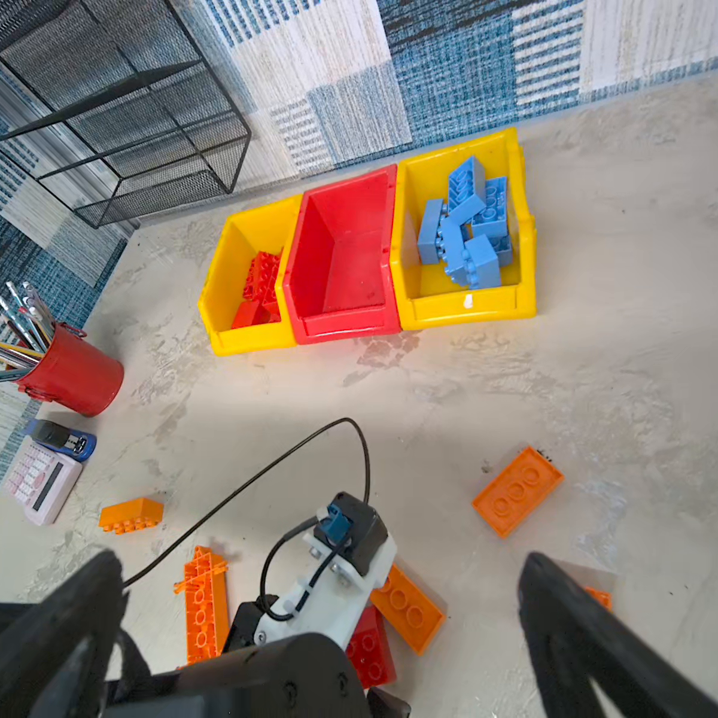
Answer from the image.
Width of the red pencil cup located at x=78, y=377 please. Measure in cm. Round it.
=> ~11 cm
